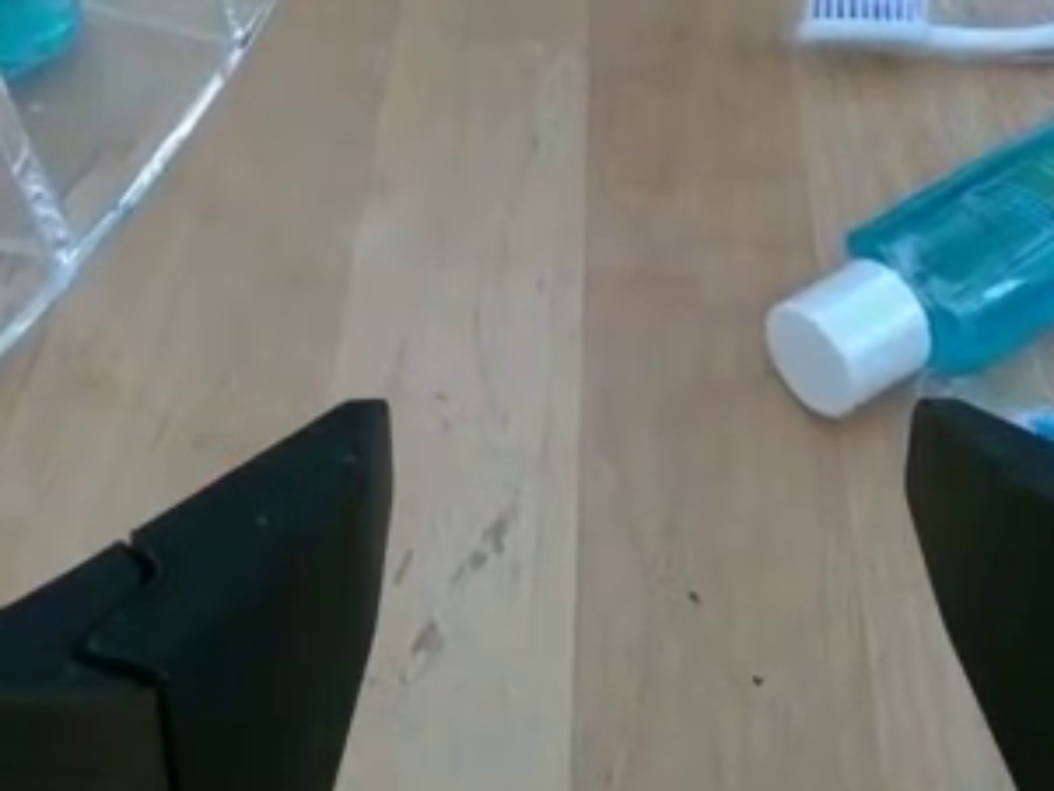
Is the white cap near (849, 330)'s width under 14 mm? Yes or no? Answer: No
distance camera the small blue bottle near (1027, 232)
No need to be exact. Answer: 212 mm
